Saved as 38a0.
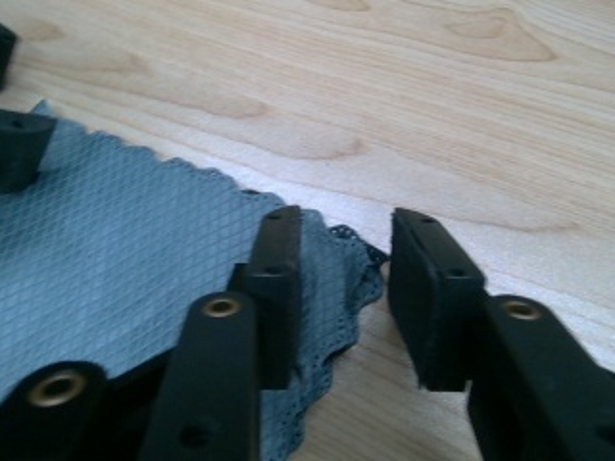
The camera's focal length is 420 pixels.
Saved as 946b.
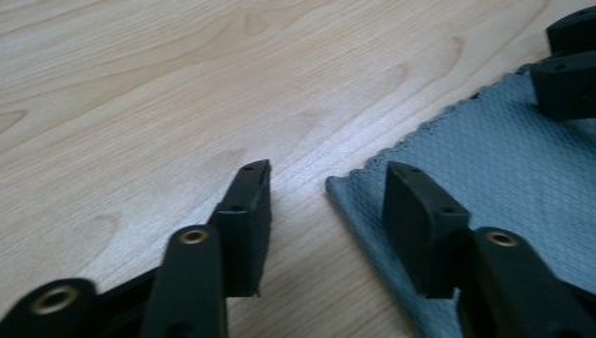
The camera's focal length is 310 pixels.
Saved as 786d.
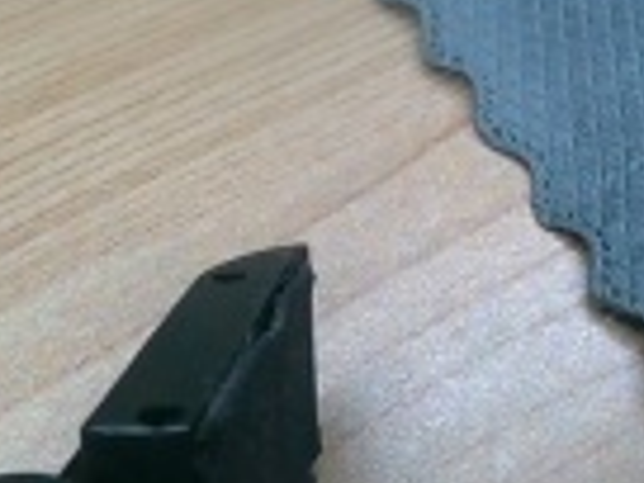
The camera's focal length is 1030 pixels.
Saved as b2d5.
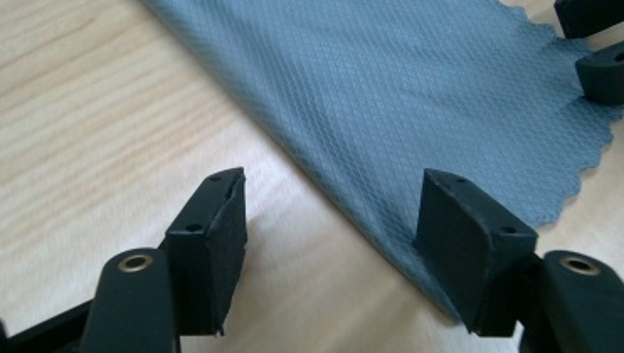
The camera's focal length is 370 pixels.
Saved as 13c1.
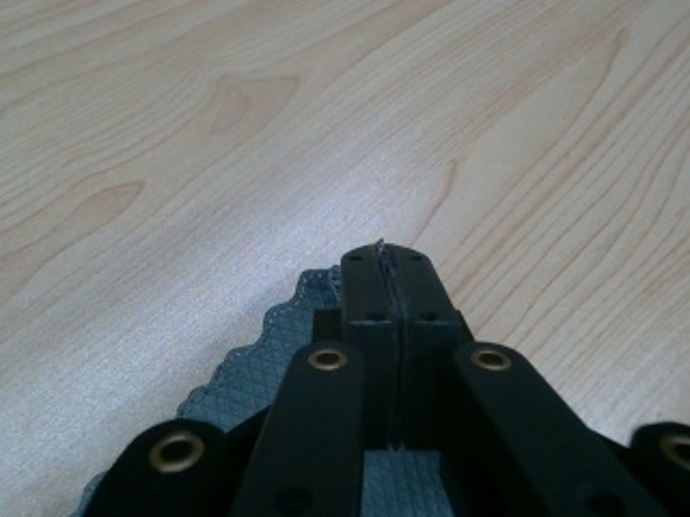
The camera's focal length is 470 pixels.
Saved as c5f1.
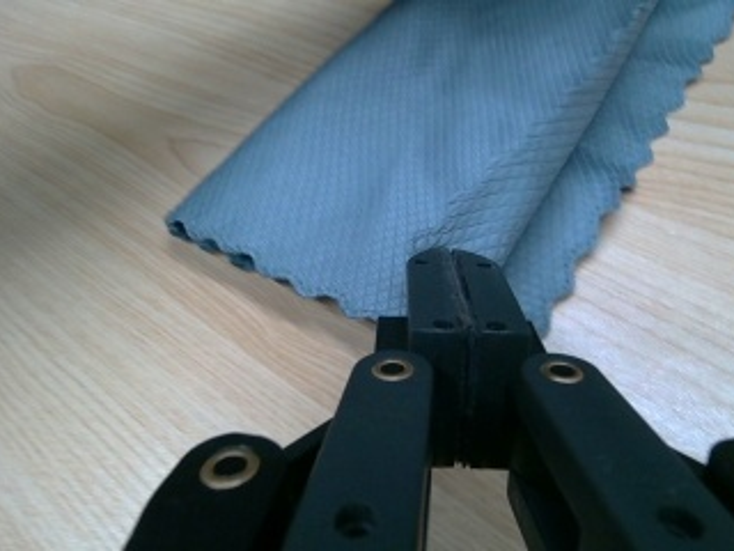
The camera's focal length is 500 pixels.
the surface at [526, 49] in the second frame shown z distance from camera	0.142 m
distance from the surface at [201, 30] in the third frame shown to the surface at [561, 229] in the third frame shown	0.056 m
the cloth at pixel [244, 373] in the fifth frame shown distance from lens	0.098 m
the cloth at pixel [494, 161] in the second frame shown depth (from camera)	0.118 m
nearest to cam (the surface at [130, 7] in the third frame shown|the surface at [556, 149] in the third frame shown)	The surface at [556, 149] in the third frame shown
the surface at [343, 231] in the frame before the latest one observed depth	0.144 m
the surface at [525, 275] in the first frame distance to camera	0.111 m
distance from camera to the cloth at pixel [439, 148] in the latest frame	0.159 m
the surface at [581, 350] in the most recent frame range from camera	0.115 m
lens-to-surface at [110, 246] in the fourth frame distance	0.103 m
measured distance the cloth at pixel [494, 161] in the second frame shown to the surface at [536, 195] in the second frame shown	0.019 m
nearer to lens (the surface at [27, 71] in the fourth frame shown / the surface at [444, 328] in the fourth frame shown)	The surface at [444, 328] in the fourth frame shown
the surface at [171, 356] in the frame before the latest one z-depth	0.122 m
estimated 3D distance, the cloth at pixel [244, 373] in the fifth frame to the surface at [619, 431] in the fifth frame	0.105 m
